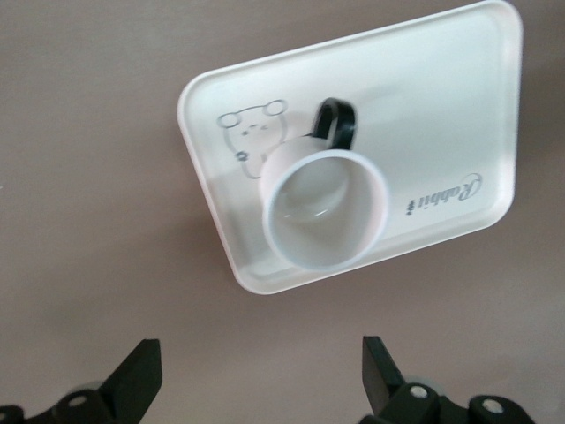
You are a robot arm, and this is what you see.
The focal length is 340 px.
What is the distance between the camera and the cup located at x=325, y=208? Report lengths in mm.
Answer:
Estimated at 340 millimeters.
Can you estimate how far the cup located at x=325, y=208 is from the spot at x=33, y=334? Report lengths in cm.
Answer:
I'd say 31.8 centimeters.
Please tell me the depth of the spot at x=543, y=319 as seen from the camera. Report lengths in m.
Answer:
Approximately 0.461 meters.
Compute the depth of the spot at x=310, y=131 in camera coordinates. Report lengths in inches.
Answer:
Looks like 12.2 inches.
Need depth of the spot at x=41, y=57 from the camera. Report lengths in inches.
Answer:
Looks like 10.0 inches.
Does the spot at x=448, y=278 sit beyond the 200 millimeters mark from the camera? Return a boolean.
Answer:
True
